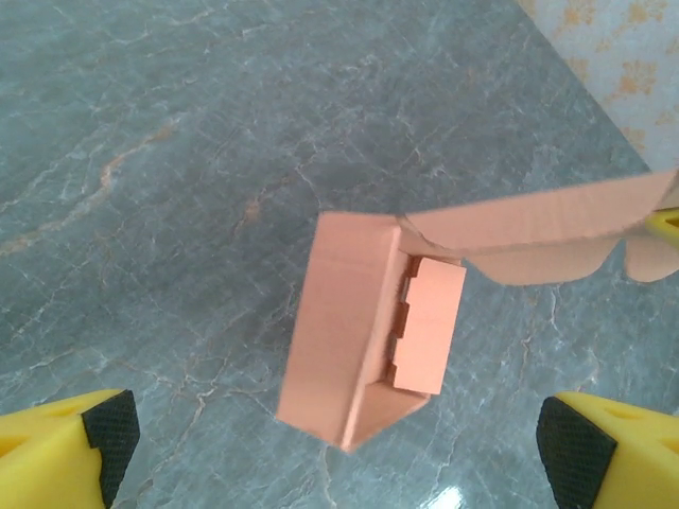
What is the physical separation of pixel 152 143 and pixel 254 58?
0.485 ft

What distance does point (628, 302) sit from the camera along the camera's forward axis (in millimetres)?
461

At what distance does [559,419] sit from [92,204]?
32.6 centimetres

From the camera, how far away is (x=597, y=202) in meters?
0.153

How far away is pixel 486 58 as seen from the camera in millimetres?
559

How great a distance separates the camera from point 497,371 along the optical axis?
36.8cm

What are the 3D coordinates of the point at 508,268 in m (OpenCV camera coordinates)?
(0.078, 0.006, 0.187)

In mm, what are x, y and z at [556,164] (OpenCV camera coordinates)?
(278, -113, 518)

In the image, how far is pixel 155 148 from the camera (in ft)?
1.128

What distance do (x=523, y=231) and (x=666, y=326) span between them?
0.437 meters

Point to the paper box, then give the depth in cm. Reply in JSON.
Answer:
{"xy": [357, 339], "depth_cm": 18.3}

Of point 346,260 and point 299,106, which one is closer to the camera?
point 346,260

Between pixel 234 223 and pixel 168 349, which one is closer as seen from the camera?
pixel 168 349

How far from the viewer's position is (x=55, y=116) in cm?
32.6

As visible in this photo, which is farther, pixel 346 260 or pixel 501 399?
pixel 501 399

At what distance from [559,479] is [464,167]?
0.411m

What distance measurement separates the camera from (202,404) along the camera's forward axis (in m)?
0.280

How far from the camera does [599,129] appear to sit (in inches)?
23.00
